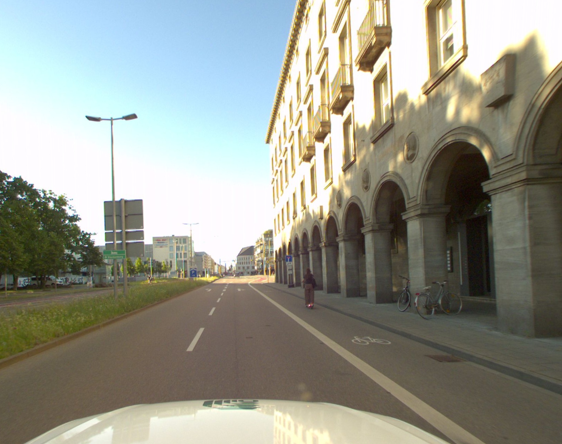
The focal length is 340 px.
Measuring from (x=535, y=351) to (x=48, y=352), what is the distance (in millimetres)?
8688

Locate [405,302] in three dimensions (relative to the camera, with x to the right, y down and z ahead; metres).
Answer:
(4.20, 2.80, 12.40)

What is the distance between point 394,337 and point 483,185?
3878 mm

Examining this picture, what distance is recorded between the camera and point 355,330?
8893mm

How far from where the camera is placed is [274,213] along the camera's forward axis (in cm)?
4668

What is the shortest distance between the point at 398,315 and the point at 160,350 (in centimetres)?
738

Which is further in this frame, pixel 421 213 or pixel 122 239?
pixel 122 239

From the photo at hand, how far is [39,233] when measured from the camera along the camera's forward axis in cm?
3863

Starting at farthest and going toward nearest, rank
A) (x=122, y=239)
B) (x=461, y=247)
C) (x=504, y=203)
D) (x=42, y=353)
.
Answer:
(x=122, y=239)
(x=461, y=247)
(x=504, y=203)
(x=42, y=353)

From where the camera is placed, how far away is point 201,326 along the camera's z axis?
9445 mm

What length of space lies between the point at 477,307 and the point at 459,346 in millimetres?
5753

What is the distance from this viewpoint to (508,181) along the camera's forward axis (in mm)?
7966

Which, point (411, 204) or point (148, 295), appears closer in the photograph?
point (411, 204)

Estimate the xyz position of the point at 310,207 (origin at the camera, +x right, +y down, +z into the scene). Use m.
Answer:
(1.91, -0.94, 25.64)

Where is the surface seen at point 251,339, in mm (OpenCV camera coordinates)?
(-719, 2687, 7632)

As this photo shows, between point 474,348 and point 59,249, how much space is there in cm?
4177

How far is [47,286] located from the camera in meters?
47.1

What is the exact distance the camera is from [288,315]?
39.4 feet

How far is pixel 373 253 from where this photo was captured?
1473cm

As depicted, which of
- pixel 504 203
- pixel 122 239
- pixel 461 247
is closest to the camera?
pixel 504 203

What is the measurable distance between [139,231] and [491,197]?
1414 cm

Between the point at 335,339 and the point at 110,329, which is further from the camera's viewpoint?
the point at 110,329

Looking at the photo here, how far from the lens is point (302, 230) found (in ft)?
94.0
